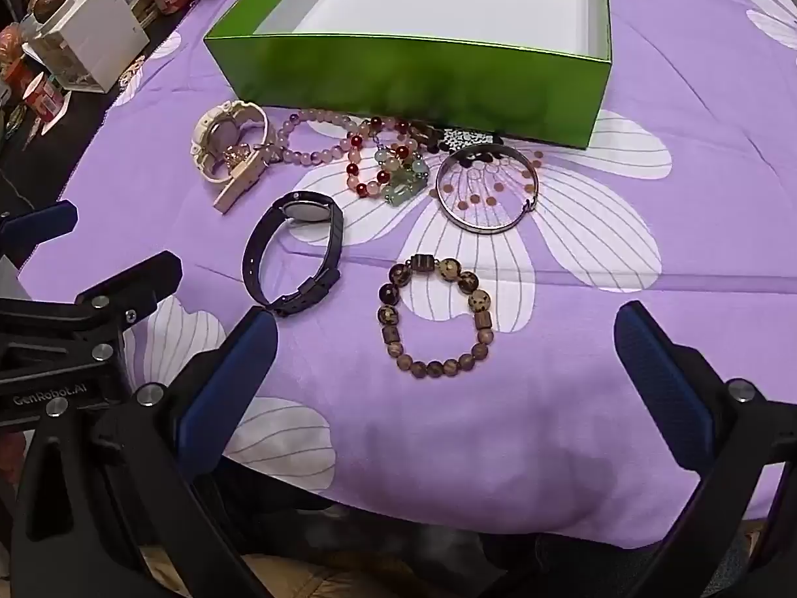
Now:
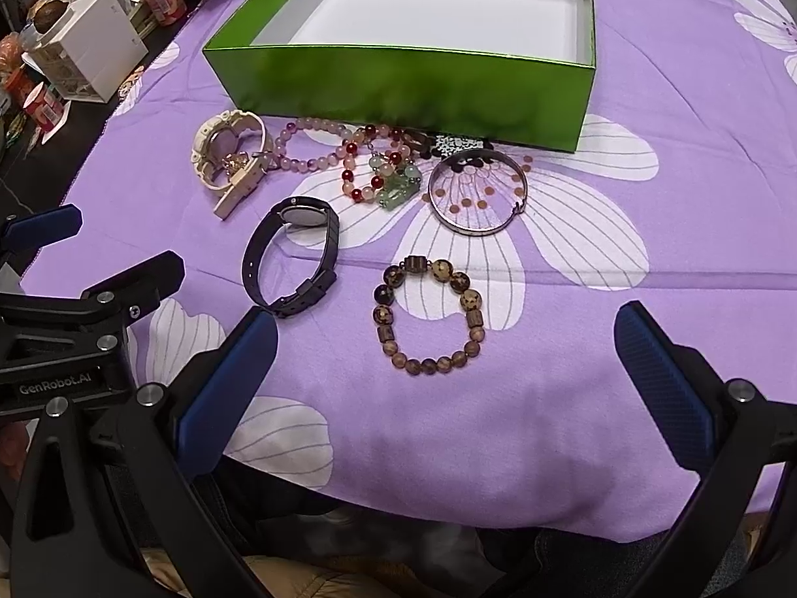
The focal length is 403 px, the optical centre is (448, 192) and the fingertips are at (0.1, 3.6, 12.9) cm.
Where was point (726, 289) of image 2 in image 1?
[738, 293]
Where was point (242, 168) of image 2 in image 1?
[243, 161]
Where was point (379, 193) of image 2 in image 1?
[384, 188]
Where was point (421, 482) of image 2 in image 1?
[422, 486]
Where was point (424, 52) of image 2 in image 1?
[432, 42]
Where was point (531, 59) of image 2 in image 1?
[540, 51]
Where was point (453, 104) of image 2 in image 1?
[460, 97]
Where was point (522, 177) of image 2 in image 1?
[533, 174]
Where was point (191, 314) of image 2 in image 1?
[189, 311]
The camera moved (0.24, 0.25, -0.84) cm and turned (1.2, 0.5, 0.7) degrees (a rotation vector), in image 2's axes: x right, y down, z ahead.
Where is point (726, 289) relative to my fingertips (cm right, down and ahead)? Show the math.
In image 1: (738, 293)
Lens distortion: too large to triangulate
Estimated depth ≈ 19.9 cm
Right of the camera ≈ 17.2 cm
Down from the camera ≈ 6.0 cm
Offset = (right, down, depth) - fingertips = (17.2, 6.0, 19.9) - (0.1, 3.6, 12.9) = (17.1, 2.4, 7.0) cm
Would closing now pinch that exact spot? no
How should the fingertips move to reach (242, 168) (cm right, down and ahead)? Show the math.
In image 1: (243, 161)
Lens distortion: too large to triangulate
Estimated depth ≈ 25.3 cm
Right of the camera ≈ -14.3 cm
Down from the camera ≈ -1.6 cm
Offset = (right, down, depth) - fingertips = (-14.3, -1.6, 25.3) - (0.1, 3.6, 12.9) = (-14.4, -5.2, 12.4) cm
Would closing now pinch that exact spot? no
